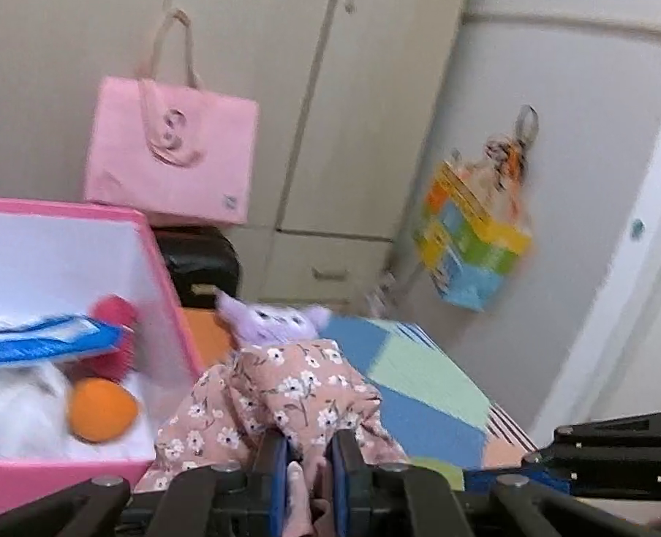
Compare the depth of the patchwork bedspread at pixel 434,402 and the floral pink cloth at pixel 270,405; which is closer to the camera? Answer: The floral pink cloth sits closer.
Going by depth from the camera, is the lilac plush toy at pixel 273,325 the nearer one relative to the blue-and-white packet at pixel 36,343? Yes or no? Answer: No.
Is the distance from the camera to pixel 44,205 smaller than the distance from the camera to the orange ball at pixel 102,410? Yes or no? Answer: No.
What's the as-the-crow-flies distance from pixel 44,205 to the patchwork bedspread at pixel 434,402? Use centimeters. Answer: Estimated: 38 centimeters.
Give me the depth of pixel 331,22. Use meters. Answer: The depth is 1.12 meters.
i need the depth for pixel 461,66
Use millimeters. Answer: Maybe 1304 millimeters.
